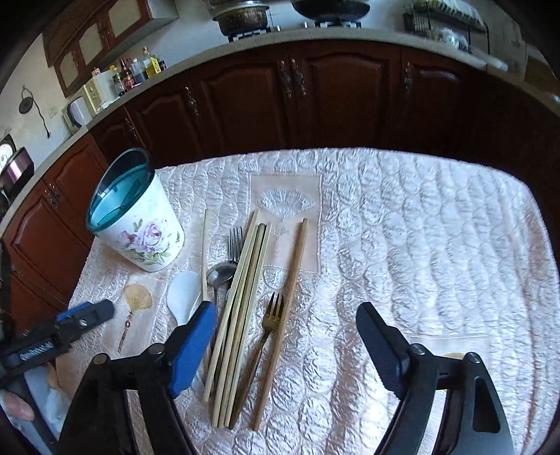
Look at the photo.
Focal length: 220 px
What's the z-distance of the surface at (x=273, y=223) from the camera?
0.273 meters
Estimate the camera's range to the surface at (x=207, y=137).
0.833 meters
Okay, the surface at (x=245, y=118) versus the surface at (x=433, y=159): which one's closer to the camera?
the surface at (x=433, y=159)
